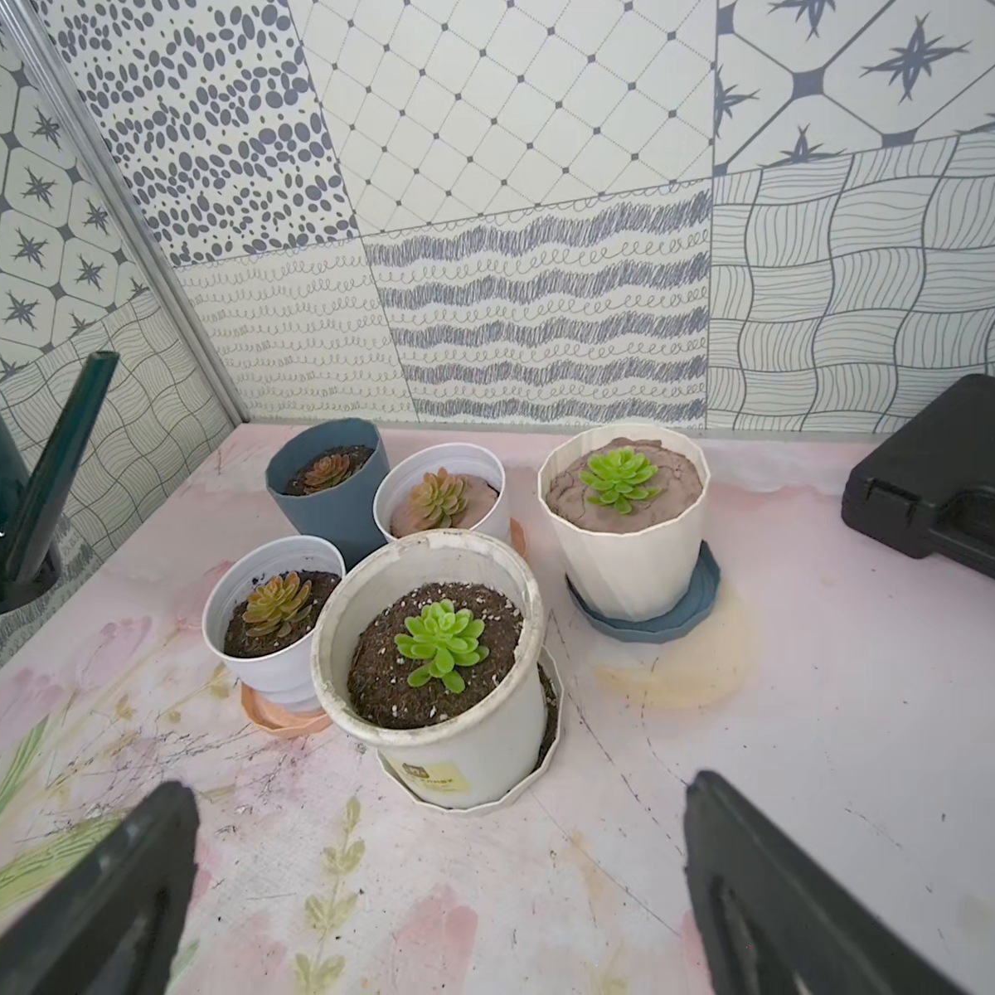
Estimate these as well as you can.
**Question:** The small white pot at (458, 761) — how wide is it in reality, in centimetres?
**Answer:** 15.6 cm

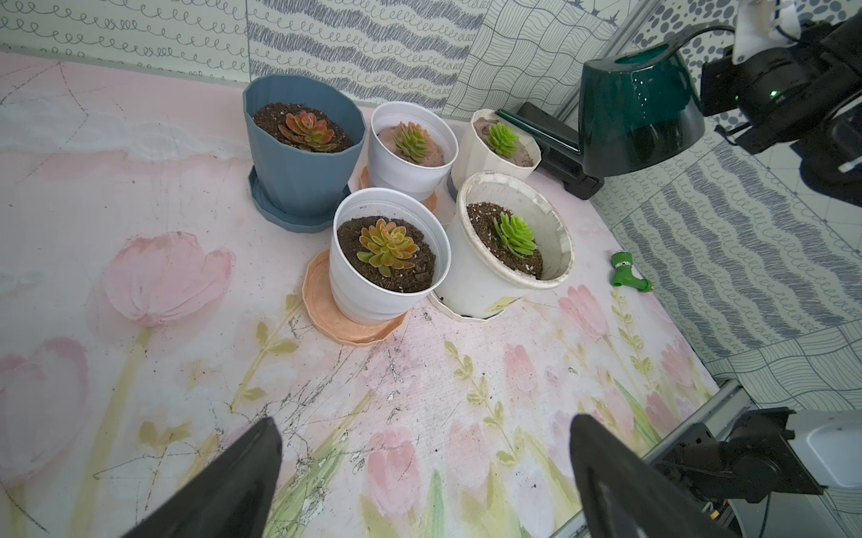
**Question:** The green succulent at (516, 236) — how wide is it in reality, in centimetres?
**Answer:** 4.0 cm

